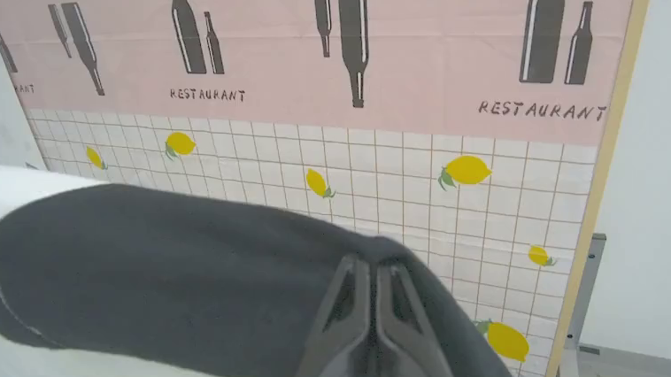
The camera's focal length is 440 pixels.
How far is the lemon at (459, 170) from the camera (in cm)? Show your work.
True span: about 7.5 cm
Edges: (441, 173), (487, 167)
Span in the image = sqrt((487 - 441)^2 + (173 - 167)^2) = 46 px
Depth = focal length * true span / span in the image = 440 * 7.5 / 46 = 71.7 cm
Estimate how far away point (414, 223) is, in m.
0.809
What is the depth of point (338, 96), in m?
0.743
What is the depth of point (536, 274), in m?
0.766
